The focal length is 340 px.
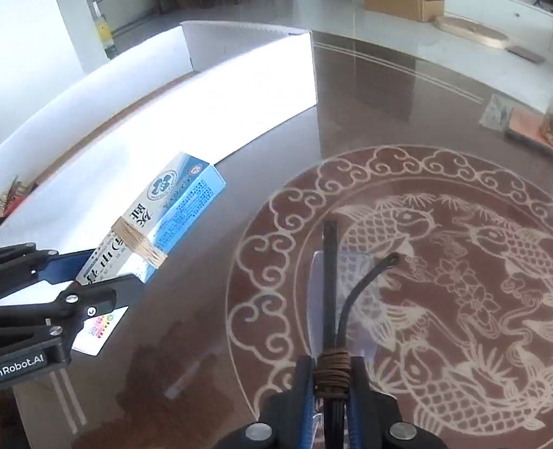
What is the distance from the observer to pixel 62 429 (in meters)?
0.199

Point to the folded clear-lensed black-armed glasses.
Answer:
(332, 310)

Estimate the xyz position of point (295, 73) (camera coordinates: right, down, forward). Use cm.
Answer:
(1.7, -18.0, 36.8)

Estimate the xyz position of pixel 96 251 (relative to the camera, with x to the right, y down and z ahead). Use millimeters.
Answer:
(-120, 13, 198)

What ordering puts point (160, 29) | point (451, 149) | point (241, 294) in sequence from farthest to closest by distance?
point (160, 29) > point (451, 149) > point (241, 294)

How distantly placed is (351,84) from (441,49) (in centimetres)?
196.6

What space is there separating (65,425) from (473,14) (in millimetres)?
3167

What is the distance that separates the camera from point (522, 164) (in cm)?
29.1

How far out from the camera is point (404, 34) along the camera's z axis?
82.09 inches

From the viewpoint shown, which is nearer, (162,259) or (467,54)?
(162,259)

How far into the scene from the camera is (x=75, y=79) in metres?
1.743

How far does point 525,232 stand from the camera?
0.236 meters

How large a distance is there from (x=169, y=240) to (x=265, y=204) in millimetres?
120

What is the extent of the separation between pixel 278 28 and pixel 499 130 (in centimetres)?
29.6

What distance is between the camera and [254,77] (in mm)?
336

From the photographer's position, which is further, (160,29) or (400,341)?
(160,29)

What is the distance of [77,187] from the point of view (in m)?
0.264

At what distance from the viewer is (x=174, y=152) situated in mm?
323
